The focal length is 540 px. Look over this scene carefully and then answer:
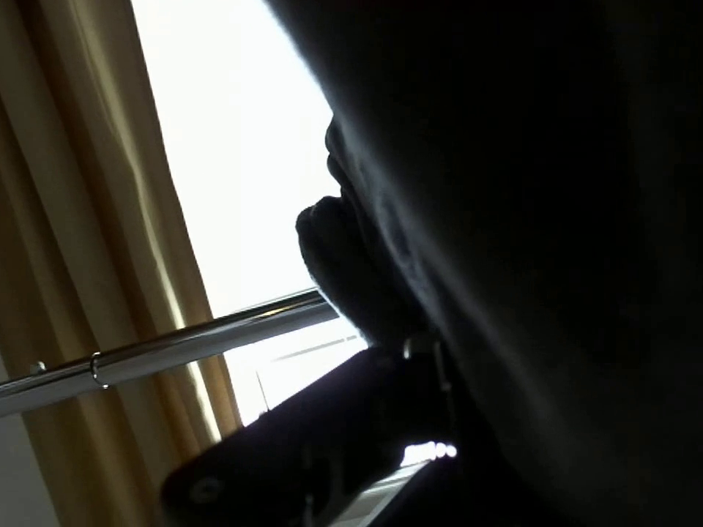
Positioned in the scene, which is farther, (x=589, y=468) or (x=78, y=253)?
(x=78, y=253)

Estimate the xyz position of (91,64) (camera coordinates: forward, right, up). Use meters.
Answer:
(1.128, -0.532, 0.409)

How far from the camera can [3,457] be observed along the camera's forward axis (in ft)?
4.267

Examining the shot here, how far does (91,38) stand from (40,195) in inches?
13.55

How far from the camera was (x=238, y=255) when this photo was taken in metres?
1.396

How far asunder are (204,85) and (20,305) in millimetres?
665

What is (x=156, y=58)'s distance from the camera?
4.325ft

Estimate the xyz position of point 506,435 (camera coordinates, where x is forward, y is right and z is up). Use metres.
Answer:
(0.087, 0.025, -0.028)

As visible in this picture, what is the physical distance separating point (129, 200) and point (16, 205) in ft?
0.822

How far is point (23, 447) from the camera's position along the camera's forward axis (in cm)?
130.2

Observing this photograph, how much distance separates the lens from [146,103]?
1199mm

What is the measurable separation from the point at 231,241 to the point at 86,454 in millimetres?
583

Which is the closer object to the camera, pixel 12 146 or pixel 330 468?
pixel 330 468

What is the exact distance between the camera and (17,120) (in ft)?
3.727

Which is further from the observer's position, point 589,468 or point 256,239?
point 256,239

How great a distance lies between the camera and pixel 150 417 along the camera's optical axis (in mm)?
1210

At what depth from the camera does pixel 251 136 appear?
1.340m

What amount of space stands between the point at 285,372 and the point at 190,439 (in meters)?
0.372

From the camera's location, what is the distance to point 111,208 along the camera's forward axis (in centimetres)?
117.3

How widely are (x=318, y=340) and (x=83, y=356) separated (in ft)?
1.988

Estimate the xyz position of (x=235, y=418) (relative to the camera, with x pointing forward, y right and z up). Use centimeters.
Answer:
(128.2, -27.3, -36.6)
